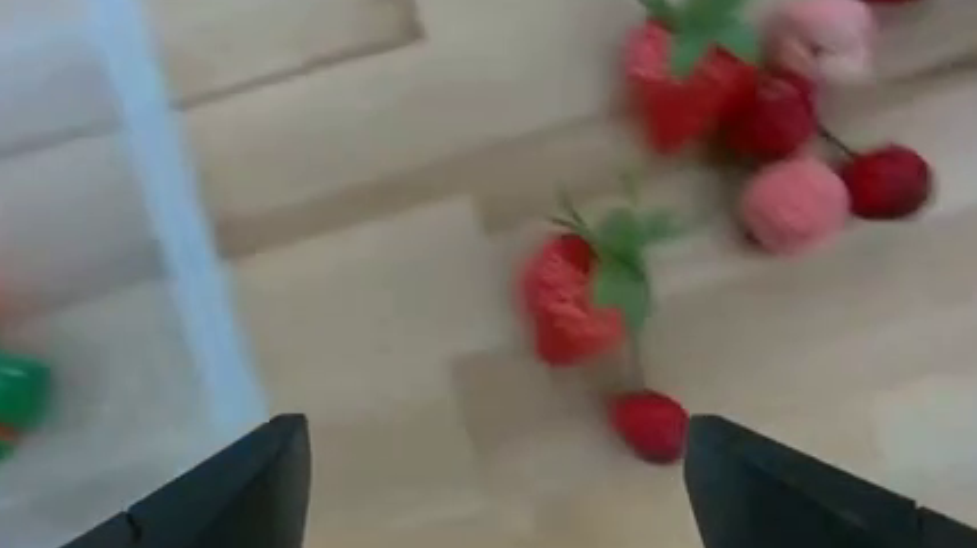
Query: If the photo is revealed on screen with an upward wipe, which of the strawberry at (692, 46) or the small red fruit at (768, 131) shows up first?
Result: the small red fruit
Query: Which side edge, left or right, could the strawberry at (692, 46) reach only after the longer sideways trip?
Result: left
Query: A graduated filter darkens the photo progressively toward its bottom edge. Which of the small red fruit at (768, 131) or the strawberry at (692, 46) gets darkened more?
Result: the small red fruit
